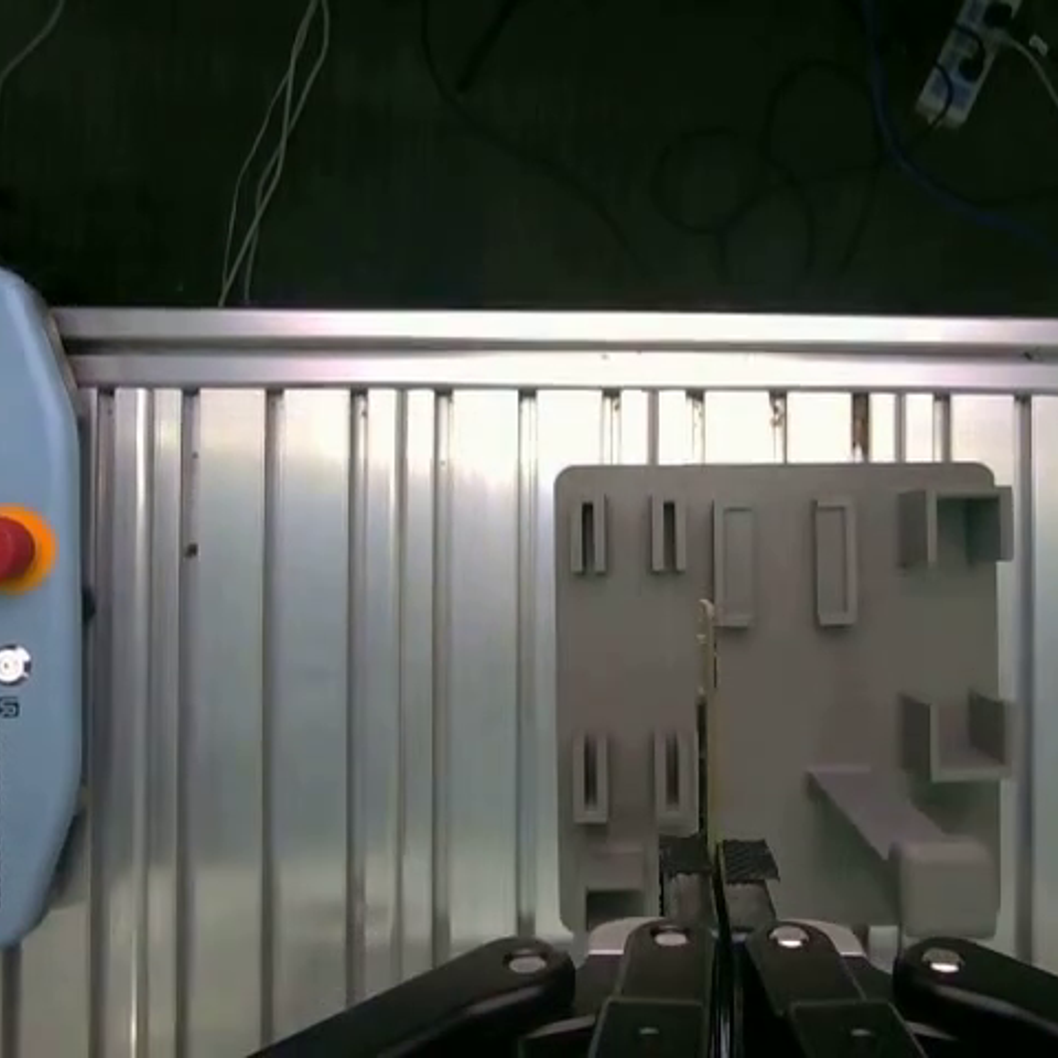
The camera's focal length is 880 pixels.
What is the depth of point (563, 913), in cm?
40.4
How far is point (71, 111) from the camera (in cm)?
123.8
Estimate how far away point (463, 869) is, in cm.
41.0
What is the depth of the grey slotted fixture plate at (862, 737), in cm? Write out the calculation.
Actual size ≈ 19.8 cm
Edge pixels: (557, 703), (994, 698)
Size in the image = sqrt((994 - 557)^2 + (703 - 698)^2) = 437 px
Depth = focal length * actual size / size in the image = 880 * 19.8 / 437 = 39.9 cm
